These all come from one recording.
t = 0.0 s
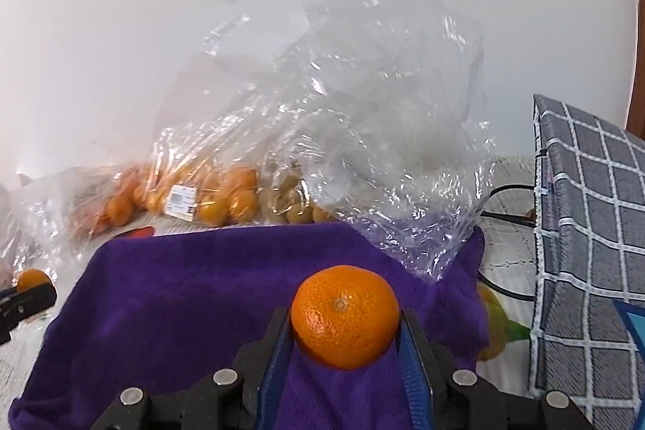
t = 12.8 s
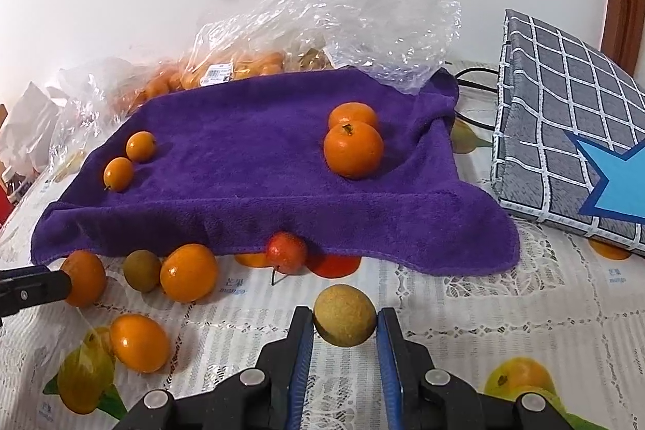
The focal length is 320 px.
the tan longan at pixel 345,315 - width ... 24 millimeters.
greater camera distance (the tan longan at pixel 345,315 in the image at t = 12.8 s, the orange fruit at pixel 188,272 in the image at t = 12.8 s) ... The orange fruit.
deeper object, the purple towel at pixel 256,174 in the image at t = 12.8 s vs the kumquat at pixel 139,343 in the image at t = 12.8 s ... The purple towel.
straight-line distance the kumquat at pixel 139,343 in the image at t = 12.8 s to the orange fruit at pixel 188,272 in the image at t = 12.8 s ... 48 millimeters.
